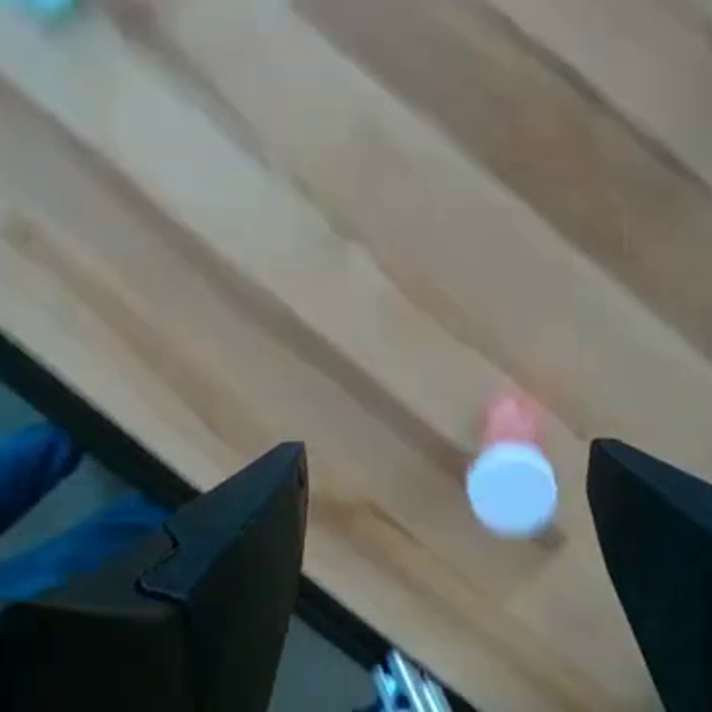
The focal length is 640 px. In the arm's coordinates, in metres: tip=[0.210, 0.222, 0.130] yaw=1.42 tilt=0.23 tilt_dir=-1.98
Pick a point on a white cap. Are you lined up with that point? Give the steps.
White cap: pixel (511, 481)
Going straight down, the gripper lands at: (512, 295)
Offset right in the image ≈ 0.006 m
Offset up in the image ≈ -0.049 m
Image right, in the arm's axes = (cos(yaw), sin(yaw)) = (cos(1.42), sin(1.42)) = (0.150, 0.989)
Image up, in the arm's axes = (-sin(yaw), cos(yaw)) = (-0.989, 0.150)
Move = offset right × image right + offset up × image up = 0.006 × (0.150, 0.989) + (-0.049) × (-0.989, 0.150) = (0.049, -0.001) m
Goal = tip + move = (0.210, 0.222) + (0.049, -0.001) = (0.259, 0.221) m
Length of the move = √(0.049² + (-0.001)²) = 0.049 m
Lined up (within 0.02 m)? 0.049 ≥ 0.02, so no
